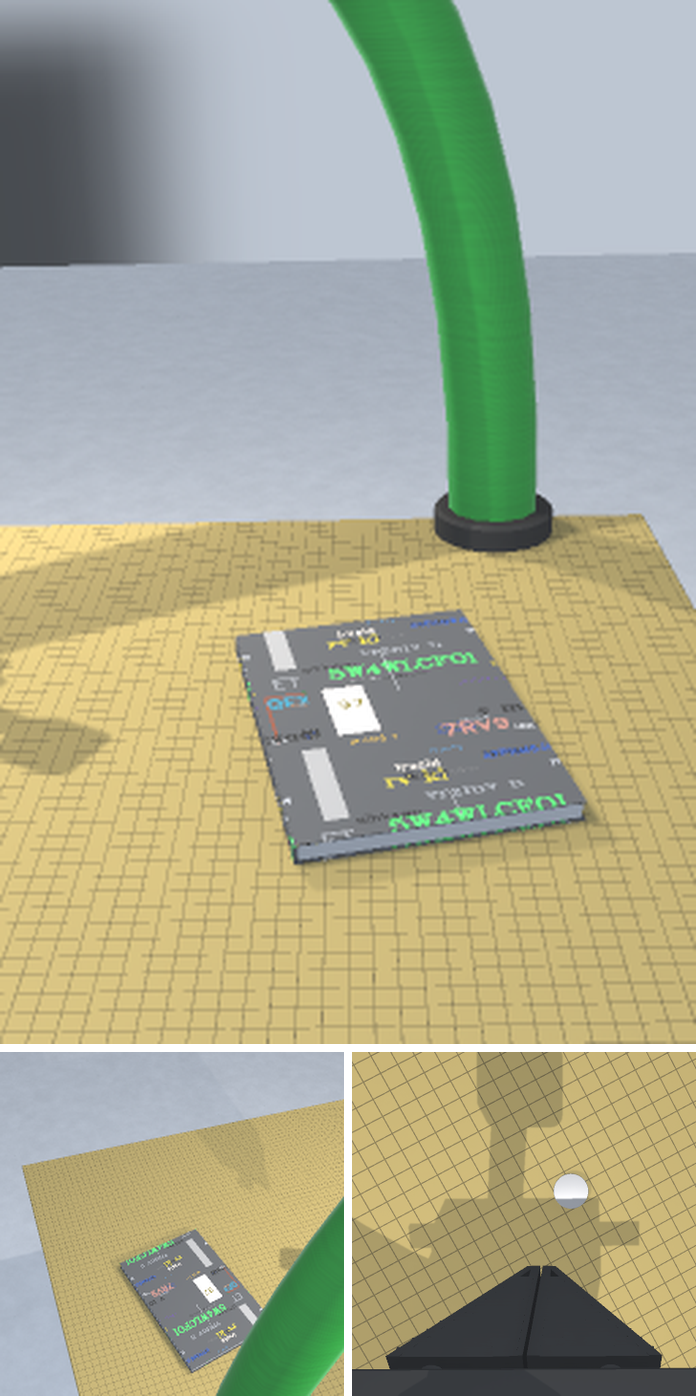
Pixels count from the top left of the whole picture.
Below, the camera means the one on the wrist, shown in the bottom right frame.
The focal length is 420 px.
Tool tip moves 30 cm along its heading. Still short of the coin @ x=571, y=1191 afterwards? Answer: No
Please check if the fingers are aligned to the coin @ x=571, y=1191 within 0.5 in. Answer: No
